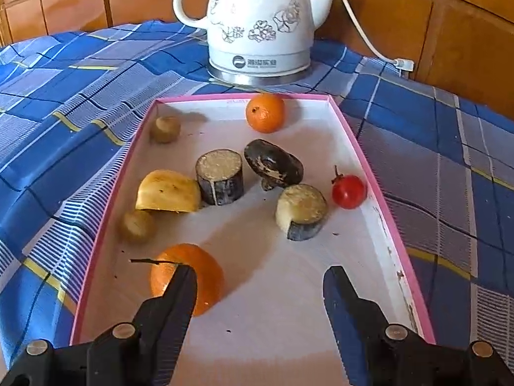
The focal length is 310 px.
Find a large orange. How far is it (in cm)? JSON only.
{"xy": [265, 113], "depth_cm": 27.4}
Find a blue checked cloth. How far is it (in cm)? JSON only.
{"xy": [26, 148], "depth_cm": 26.8}
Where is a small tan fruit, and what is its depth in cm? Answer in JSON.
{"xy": [136, 227], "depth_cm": 18.6}
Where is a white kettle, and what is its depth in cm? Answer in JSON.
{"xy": [262, 16], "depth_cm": 32.0}
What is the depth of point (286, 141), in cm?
28.8
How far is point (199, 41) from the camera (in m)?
0.499
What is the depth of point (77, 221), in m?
0.195
